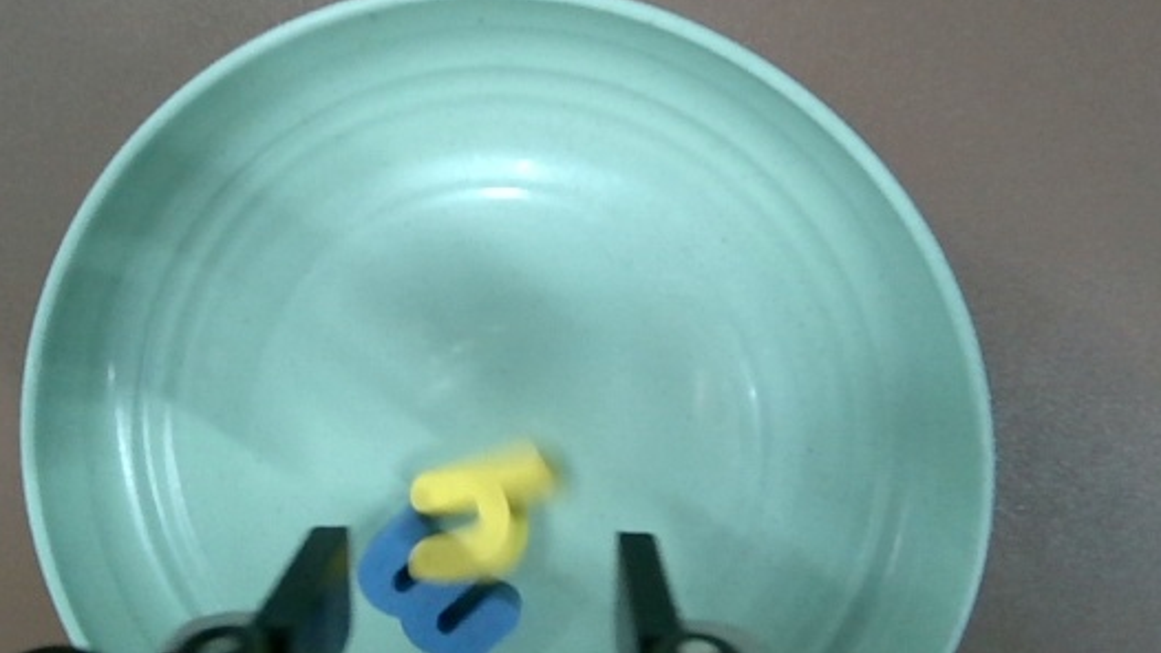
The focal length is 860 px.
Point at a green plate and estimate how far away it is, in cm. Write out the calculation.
Position in the image: (749, 268)
Edge pixels: (23, 388), (987, 388)
Size in the image = 987 - 23 = 964 px
Real size: about 19.5 cm
Distance from the camera = focal length * real size / size in the image = 860 * 19.5 / 964 = 17.4 cm
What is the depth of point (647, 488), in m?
0.19
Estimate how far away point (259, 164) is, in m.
0.18
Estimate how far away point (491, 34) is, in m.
0.17
